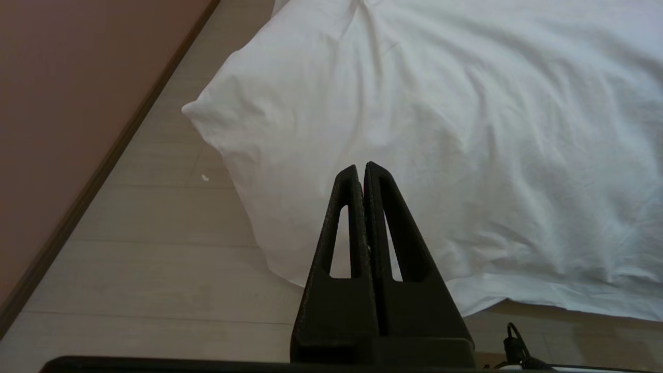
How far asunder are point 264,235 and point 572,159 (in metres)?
0.462

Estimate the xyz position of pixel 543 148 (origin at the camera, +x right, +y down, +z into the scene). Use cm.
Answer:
(25.3, -4.9, 40.2)

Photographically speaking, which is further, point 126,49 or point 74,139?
point 126,49

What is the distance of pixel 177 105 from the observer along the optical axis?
4.375 feet

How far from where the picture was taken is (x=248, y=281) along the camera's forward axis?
841 mm

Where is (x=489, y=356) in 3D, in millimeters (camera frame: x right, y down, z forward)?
(340, 360, 725)

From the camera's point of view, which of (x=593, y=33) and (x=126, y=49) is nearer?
(x=593, y=33)

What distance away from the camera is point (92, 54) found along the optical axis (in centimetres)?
102.7

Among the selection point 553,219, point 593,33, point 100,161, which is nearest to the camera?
point 593,33

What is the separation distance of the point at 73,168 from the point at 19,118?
0.197 metres

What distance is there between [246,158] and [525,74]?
0.377 m

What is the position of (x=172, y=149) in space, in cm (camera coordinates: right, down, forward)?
(-54.7, -13.8, 116.5)

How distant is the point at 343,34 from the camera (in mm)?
417

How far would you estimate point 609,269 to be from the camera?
0.494 meters

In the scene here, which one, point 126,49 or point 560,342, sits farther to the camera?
point 126,49

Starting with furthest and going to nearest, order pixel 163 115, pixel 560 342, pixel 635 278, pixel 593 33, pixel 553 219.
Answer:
pixel 163 115 > pixel 560 342 > pixel 635 278 > pixel 553 219 > pixel 593 33

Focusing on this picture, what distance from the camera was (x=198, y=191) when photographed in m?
1.036

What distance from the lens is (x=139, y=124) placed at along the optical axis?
125.4 centimetres

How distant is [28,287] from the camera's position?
2.776ft

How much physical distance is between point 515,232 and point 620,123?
17.5 cm

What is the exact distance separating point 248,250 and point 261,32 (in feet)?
1.915

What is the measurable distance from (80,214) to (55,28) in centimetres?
51.1

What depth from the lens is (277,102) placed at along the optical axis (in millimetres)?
446
